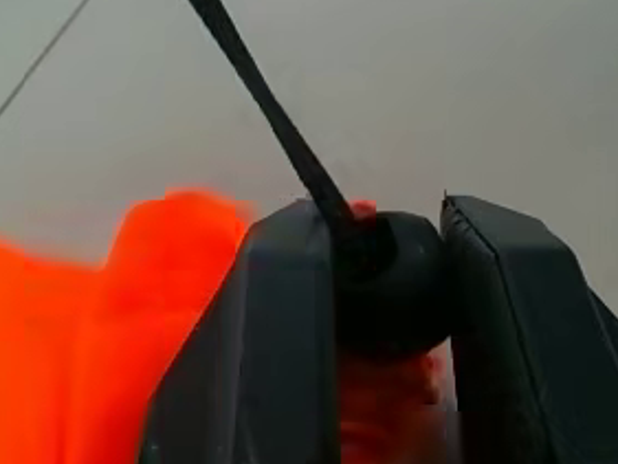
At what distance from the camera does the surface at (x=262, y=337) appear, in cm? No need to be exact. 7 cm.
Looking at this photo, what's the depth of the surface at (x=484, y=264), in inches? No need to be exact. 3 in.
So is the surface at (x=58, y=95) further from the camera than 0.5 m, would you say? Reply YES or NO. NO.
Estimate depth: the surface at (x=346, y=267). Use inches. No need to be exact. 4 in.
